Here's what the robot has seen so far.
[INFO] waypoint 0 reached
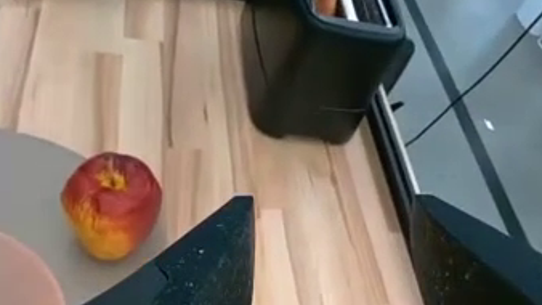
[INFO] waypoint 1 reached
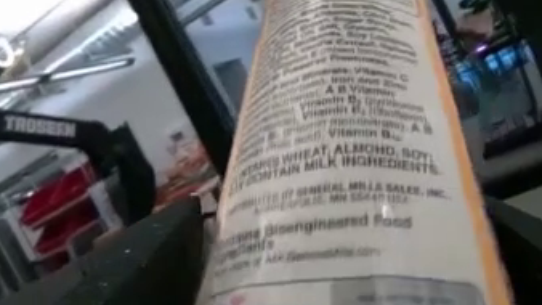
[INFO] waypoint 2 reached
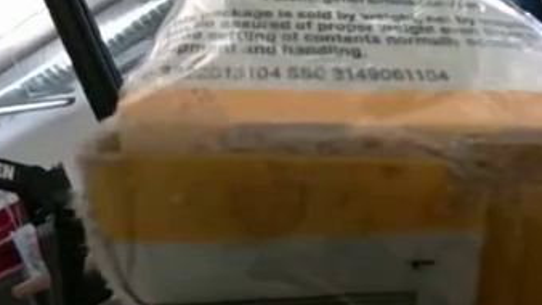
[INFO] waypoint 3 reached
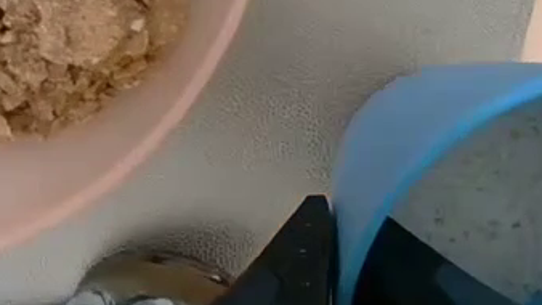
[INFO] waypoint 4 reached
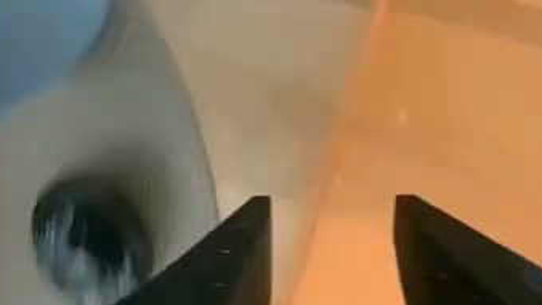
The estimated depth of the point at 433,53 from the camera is 19 cm.
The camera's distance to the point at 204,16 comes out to 19 cm.
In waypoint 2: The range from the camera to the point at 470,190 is 5 cm.
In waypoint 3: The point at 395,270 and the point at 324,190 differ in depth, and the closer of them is the point at 395,270.
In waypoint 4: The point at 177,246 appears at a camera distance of 21 cm.
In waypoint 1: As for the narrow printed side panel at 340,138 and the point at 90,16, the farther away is the point at 90,16.
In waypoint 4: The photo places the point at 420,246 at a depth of 9 cm.
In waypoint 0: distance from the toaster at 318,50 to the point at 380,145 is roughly 19 cm
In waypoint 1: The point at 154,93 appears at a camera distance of 481 cm.
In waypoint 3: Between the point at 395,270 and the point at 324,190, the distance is 11 cm.
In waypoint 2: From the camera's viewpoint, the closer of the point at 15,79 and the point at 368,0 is the point at 368,0.
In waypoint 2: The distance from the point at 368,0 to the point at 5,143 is 536 cm.
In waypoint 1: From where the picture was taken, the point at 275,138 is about 9 cm away.
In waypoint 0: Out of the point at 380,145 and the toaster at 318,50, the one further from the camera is the point at 380,145.
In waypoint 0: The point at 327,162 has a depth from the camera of 59 cm.
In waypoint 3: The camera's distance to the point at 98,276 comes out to 18 cm.
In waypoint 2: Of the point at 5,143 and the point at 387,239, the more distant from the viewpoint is the point at 5,143.
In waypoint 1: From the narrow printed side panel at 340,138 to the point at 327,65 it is 2 cm.
